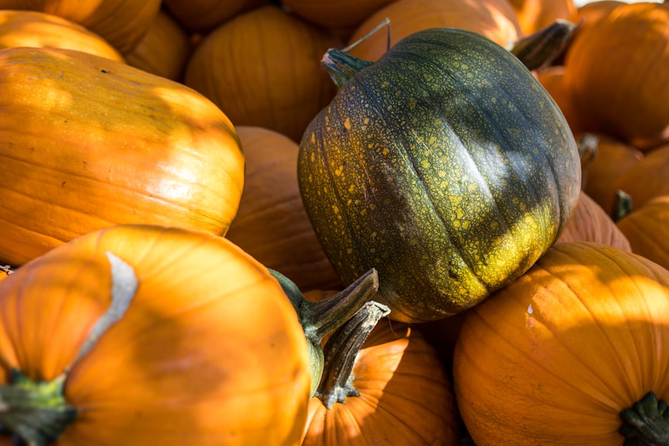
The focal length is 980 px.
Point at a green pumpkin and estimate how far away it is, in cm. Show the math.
Pixel: (437, 172)
Edge pixels: (403, 320), (469, 33)
Span in pixels = √((469 - 403)² + (320 - 33)²) = 294 px
Physical span ≈ 24.5 cm
Distance from the camera = focal length · physical span / span in pixels = 980 · 24.5 / 294 = 81.7 cm
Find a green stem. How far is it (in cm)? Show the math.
Pixel: (326, 313)
Edge pixels: (311, 395), (371, 268)
Span in pixels = √((371 - 311)² + (395 - 268)²) = 140 px
Physical span ≈ 11.1 cm
Distance from the camera = focal length · physical span / span in pixels = 980 · 11.1 / 140 = 77.7 cm
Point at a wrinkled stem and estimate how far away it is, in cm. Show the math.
Pixel: (347, 353)
Edge pixels: (324, 405), (372, 300)
Span in pixels = √((372 - 324)² + (405 - 300)²) = 115 px
Physical span ≈ 9.5 cm
Distance from the camera = focal length · physical span / span in pixels = 980 · 9.5 / 115 = 81.0 cm
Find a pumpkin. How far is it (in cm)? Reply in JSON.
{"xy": [77, 153], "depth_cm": 78.5}
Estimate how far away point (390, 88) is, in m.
0.84
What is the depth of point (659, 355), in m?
0.76
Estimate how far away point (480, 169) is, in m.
0.80
